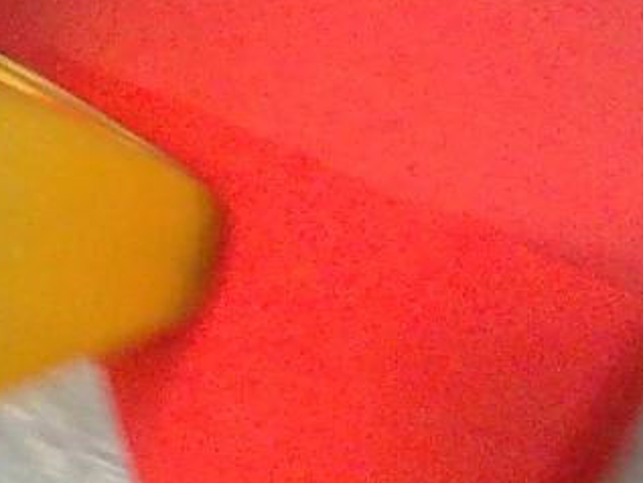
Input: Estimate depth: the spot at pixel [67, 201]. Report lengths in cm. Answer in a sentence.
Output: The camera sees the spot at pixel [67, 201] at a depth of 7.3 centimeters.
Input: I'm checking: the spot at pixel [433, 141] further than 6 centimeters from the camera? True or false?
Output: true
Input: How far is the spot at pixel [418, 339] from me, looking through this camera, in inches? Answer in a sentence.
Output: The estimated depth of the spot at pixel [418, 339] from the camera is 3.2 inches.
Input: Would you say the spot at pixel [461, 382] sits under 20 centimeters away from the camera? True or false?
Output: true
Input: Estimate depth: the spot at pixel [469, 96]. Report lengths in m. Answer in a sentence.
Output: The spot at pixel [469, 96] appears at a camera distance of 0.079 meters.
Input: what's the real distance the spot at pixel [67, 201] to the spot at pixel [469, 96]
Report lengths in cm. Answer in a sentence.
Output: The segment joining the spot at pixel [67, 201] and the spot at pixel [469, 96] has a length of 3.9 centimeters.
